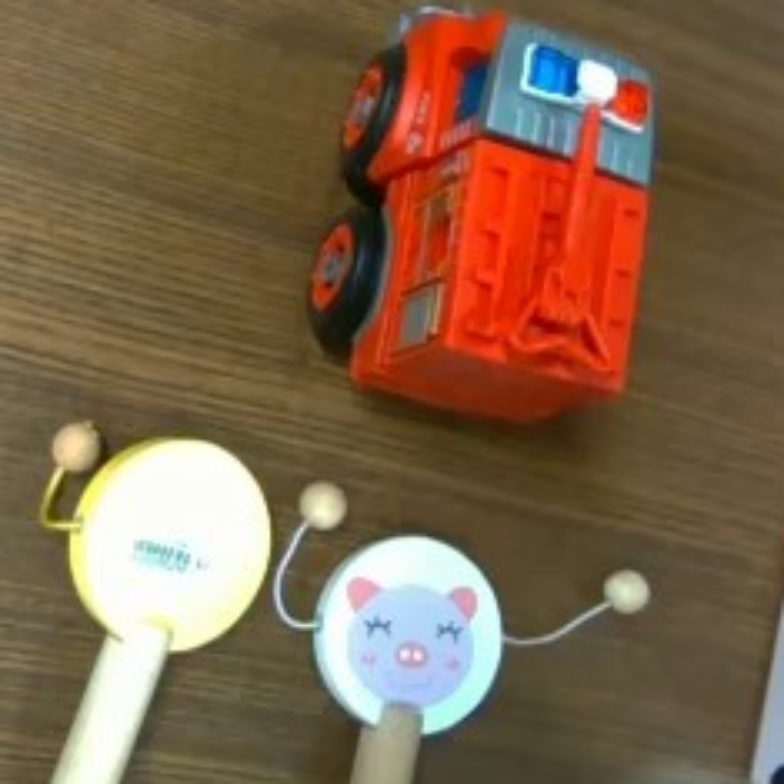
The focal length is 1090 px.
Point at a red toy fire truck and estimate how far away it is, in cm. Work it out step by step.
Pixel: (475, 285)
Endpoints: (454, 410), (519, 21)
Apparent size = √((519 - 454)² + (410 - 21)²) = 394 px
Actual size ≈ 8.7 cm
Depth = focal length · actual size / apparent size = 1090 · 8.7 / 394 = 24.1 cm
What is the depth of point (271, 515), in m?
0.277
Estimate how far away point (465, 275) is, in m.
0.225
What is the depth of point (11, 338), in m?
0.262
